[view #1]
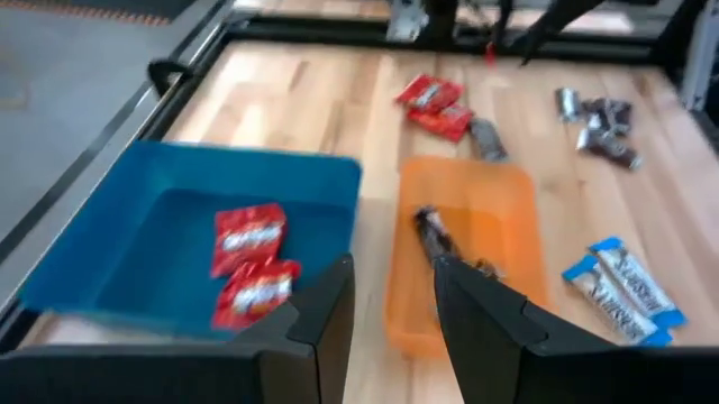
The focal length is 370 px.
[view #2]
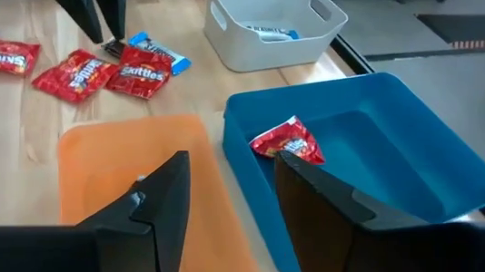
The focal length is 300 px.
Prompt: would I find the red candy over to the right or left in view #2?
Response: left

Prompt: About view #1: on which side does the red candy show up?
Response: left

